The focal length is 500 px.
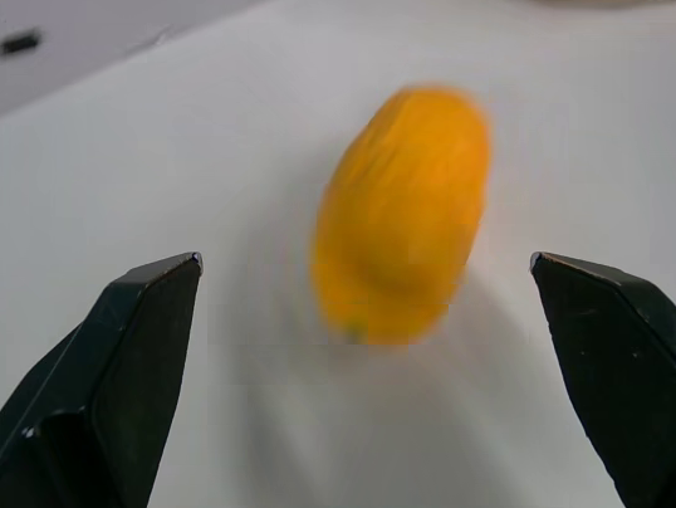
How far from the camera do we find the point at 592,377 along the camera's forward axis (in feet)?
0.27

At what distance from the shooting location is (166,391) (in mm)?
82

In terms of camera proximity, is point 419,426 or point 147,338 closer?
point 147,338

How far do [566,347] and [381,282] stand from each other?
5.8cm

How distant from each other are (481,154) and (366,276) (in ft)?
0.18

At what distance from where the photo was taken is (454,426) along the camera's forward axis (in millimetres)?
154

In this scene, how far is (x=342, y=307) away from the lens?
0.15 metres

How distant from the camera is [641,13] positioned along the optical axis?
248 mm

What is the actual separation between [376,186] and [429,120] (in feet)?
0.10

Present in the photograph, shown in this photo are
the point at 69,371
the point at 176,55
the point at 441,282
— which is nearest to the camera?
the point at 69,371

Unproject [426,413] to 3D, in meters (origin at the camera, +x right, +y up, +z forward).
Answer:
(0.028, -0.050, 0.158)

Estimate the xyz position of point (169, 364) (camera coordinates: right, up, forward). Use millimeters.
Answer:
(-29, -19, 83)

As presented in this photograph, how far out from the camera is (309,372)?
0.560 ft

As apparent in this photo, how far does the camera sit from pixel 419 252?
0.450 ft

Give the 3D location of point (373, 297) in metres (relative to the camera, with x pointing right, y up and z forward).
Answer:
(0.010, -0.012, 0.144)

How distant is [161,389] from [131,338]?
0.01 meters

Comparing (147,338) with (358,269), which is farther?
(358,269)

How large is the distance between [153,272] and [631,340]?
0.08 m

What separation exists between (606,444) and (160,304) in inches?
2.94

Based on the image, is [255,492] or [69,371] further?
[255,492]

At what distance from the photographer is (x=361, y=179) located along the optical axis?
14.4 cm

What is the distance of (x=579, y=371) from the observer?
3.44 inches

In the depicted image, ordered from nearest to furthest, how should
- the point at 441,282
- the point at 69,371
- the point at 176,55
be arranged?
1. the point at 69,371
2. the point at 441,282
3. the point at 176,55
